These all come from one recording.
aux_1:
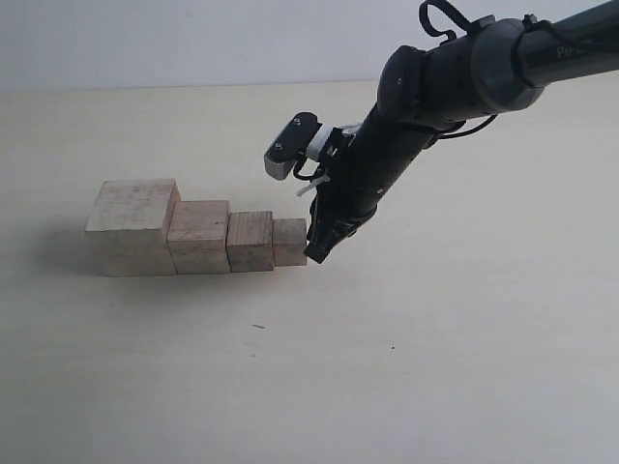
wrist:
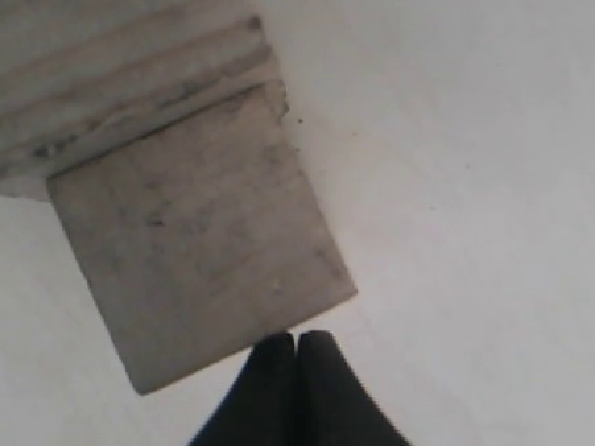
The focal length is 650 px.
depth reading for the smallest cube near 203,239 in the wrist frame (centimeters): 10.0
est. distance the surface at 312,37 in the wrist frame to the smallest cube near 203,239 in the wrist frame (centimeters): 6.3
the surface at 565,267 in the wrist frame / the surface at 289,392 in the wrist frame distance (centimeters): 7.3
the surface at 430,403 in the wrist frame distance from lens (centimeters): 14.0
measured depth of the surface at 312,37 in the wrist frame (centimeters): 14.1
